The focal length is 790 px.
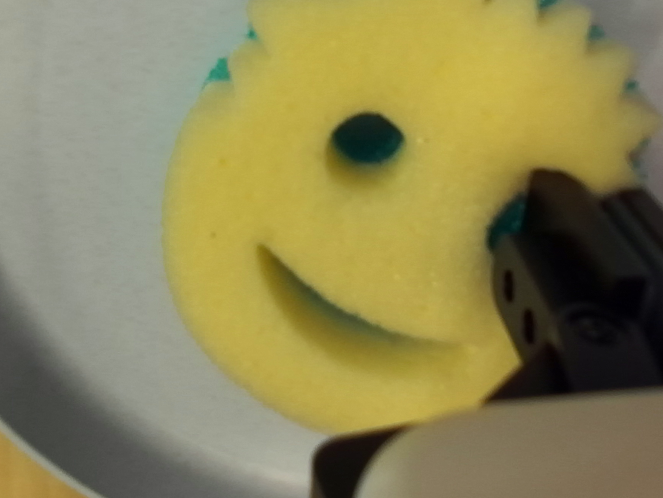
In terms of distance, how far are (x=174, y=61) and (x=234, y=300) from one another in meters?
0.056

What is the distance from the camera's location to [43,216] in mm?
189

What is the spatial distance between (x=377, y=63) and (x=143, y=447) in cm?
13.3

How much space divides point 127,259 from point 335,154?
0.228ft

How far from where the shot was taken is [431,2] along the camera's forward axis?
14.2 cm

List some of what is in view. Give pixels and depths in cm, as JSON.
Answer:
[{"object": "smiley sponge", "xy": [327, 215], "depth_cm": 15.6}, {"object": "grey plate", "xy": [44, 143], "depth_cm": 18.0}]

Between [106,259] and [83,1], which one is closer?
[83,1]

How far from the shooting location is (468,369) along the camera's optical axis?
0.557 feet

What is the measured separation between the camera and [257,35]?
0.478 ft

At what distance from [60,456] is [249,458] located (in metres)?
0.056

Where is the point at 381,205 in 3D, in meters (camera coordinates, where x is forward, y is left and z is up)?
(0.155, -0.010, 0.009)

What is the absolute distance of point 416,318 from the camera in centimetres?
16.4

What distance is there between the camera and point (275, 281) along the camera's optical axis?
16.5 centimetres

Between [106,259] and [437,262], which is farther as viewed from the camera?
[106,259]

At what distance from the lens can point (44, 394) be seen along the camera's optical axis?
204 millimetres

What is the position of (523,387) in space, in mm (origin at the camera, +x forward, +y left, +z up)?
(110, -26, -19)

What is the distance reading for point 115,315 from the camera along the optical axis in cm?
20.5

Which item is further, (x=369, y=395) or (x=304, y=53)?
(x=369, y=395)
